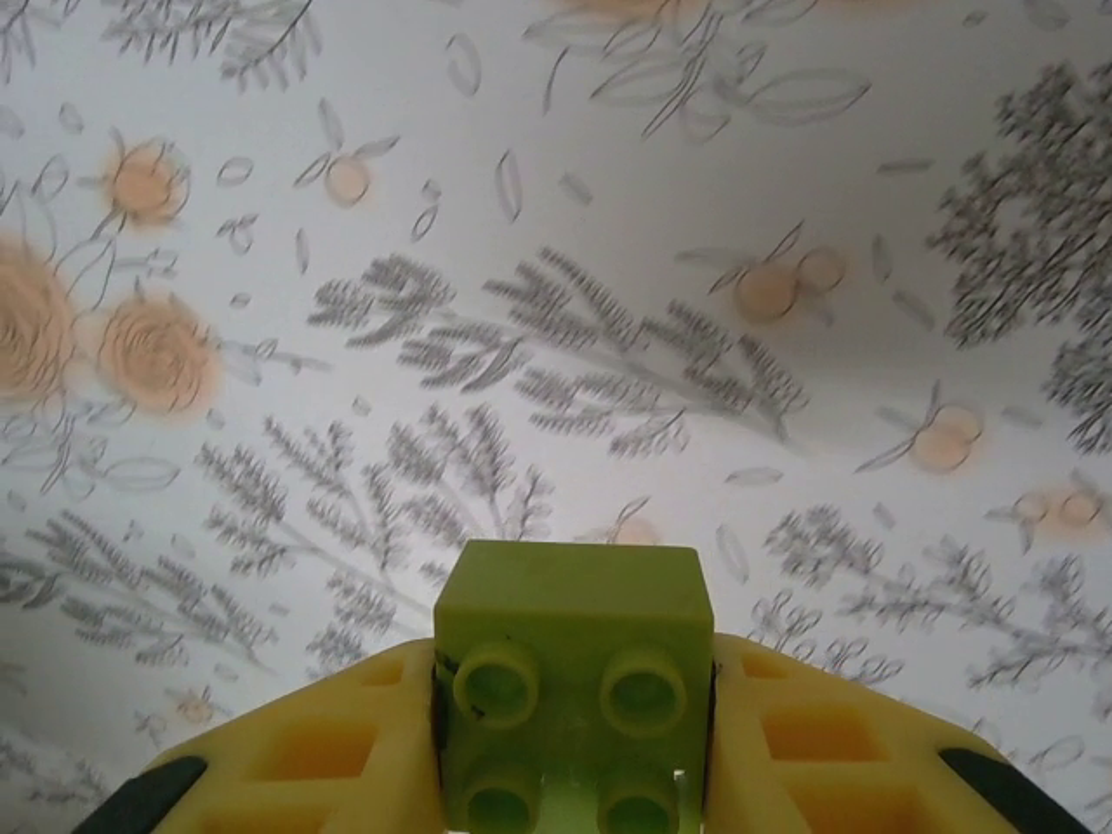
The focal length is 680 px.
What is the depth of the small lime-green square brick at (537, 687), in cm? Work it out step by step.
Actual span ≈ 3.1 cm
Endpoints: (436, 687), (709, 687)
Span in pixels = 709 - 436 = 273 px
Distance = focal length × actual span / span in pixels = 680 × 3.1 / 273 = 7.7 cm
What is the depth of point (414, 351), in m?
0.149
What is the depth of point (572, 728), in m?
0.076
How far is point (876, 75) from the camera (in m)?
0.123
